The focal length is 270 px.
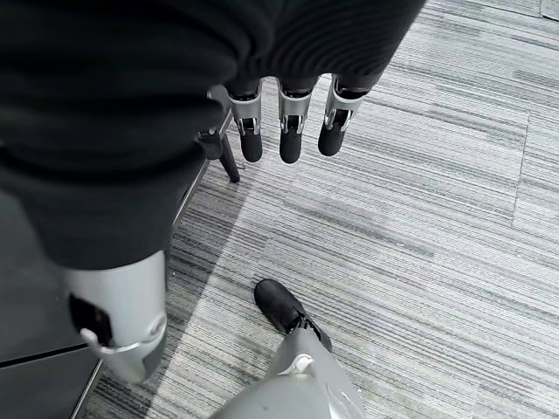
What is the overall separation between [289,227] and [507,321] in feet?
1.489

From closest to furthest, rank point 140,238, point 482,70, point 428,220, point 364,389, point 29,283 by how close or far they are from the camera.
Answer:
point 140,238, point 29,283, point 364,389, point 428,220, point 482,70

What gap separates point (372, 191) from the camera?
24.61 inches

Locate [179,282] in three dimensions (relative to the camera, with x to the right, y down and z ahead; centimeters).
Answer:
(-19.0, 13.2, 60.3)

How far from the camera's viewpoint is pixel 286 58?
0.247 feet

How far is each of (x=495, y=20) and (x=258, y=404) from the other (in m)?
1.079

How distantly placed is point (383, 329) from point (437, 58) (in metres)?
0.696

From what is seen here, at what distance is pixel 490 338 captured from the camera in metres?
0.515

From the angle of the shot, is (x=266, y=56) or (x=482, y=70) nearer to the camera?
(x=266, y=56)

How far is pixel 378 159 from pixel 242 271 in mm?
410

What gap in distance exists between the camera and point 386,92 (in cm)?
70.3

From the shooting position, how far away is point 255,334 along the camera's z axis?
0.556m

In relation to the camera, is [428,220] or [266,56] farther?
[428,220]

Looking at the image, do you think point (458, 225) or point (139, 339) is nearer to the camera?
point (139, 339)

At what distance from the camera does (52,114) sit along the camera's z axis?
0.046 meters

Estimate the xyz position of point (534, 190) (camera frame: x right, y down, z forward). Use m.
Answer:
(0.577, -0.068, 0.589)

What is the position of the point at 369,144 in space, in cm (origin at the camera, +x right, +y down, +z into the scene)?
(24.9, -18.8, 66.2)

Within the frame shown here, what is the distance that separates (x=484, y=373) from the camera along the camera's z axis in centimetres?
49.9

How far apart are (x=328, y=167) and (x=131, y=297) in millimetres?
627

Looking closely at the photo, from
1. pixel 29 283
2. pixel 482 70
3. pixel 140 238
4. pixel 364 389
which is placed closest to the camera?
pixel 140 238

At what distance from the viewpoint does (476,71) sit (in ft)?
2.278

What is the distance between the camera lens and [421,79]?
0.704 m
